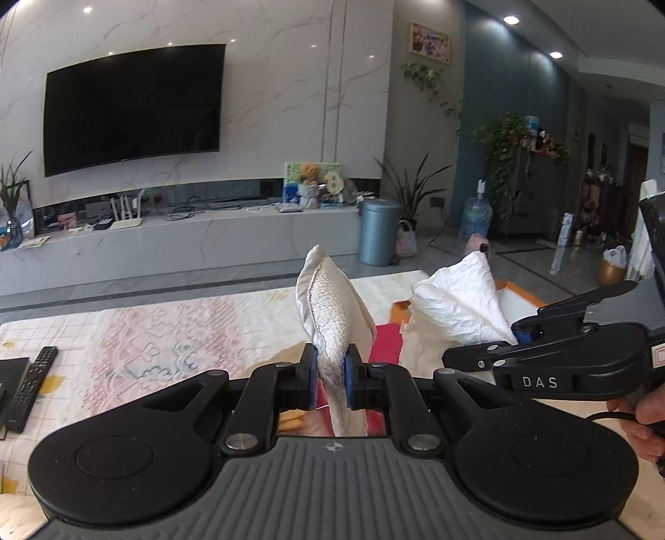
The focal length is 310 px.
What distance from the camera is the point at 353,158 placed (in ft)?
6.767

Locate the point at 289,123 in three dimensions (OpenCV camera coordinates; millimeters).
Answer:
(-282, -987, 1800)

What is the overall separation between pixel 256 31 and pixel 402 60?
1087mm

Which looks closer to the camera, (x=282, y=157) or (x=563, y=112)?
(x=282, y=157)

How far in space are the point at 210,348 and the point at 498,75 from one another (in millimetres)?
3144

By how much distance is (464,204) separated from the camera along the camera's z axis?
8.439ft

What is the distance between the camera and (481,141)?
7.555 ft

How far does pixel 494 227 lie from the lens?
2629 millimetres

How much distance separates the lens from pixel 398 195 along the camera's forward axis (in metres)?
2.208

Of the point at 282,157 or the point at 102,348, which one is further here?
the point at 282,157

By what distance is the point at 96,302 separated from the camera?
1.313m

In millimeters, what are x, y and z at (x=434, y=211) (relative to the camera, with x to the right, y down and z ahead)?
(855, -567, 2521)

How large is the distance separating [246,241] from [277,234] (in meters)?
0.192

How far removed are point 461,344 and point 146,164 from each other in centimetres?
197.2

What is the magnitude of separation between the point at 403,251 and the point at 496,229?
1.235 m

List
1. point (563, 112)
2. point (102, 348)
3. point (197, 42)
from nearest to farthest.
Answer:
point (102, 348)
point (197, 42)
point (563, 112)

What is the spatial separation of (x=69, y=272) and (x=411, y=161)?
2.523 metres

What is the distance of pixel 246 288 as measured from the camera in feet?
5.211

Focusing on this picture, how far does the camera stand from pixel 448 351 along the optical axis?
0.194 meters

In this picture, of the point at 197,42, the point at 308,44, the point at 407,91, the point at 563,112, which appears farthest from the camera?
the point at 563,112

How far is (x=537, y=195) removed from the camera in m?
2.520

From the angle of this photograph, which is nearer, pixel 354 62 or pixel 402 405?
pixel 402 405

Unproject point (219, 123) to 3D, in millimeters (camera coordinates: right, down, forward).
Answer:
(-666, -898, 1555)
